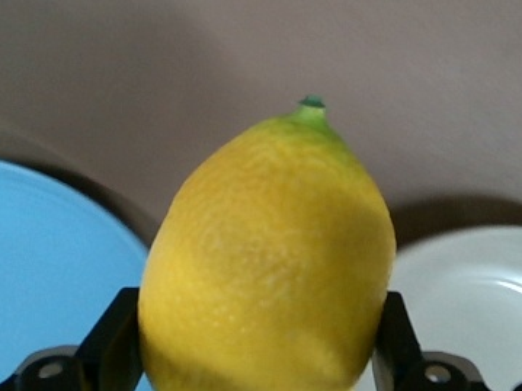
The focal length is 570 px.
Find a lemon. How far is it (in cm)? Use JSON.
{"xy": [263, 291], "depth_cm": 11.6}
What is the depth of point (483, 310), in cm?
28.9
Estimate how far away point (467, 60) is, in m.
0.26
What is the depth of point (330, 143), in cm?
13.7
